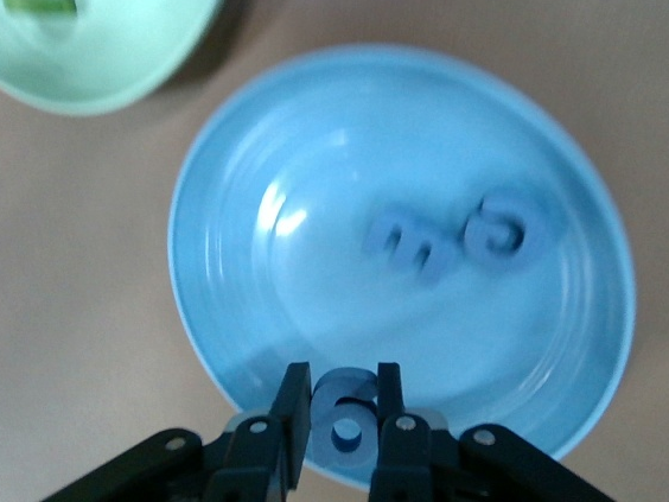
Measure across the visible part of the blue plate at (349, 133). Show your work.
Real span ~ 19.3 cm
Opposite edges: (173, 206), (632, 275)
Span in pixels = sqrt((632 - 173)**2 + (275 - 206)**2) = 464 px
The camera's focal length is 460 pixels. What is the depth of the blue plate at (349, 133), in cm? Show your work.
Depth = focal length * real span / span in pixels = 460 * 19.3 / 464 = 19.1 cm
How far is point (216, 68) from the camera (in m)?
0.218
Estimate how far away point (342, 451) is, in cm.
14.8
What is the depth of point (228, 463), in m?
0.100
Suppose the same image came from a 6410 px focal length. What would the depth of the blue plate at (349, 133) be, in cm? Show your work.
Depth = focal length * real span / span in pixels = 6410 * 19.3 / 464 = 266.6 cm
